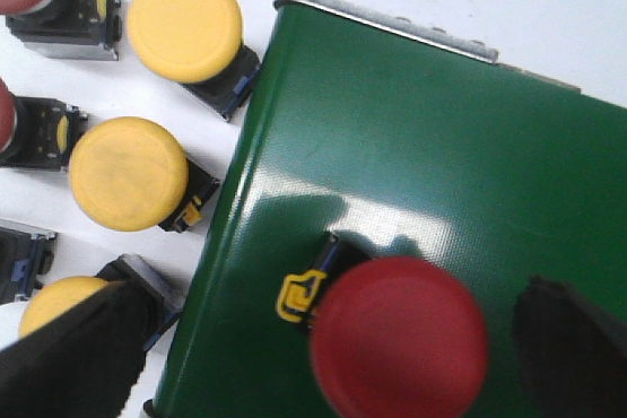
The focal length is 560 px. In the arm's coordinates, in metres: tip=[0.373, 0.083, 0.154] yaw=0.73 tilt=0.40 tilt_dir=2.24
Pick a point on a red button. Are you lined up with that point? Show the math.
Red button: pixel (397, 346)
Going straight down, the gripper lands at: (327, 327)
Gap right in the picture ≈ 0.017 m
Gap up in the picture ≈ -0.005 m
Picture right, in the arm's axes = (cos(yaw), sin(yaw)) = (cos(0.73), sin(0.73)) = (0.745, 0.667)
Picture up, in the arm's axes = (-sin(yaw), cos(yaw)) = (-0.667, 0.745)
Move = gap right × picture right + gap up × picture up = 0.017 × (0.745, 0.667) + (-0.005) × (-0.667, 0.745) = (0.016, 0.008) m
New position = tip + move = (0.373, 0.083) + (0.016, 0.008) = (0.389, 0.091) m
Length of the move = √(0.016² + 0.008²) = 0.018 m
Lined up (within 0.02 m)? 0.018 < 0.02, so yes
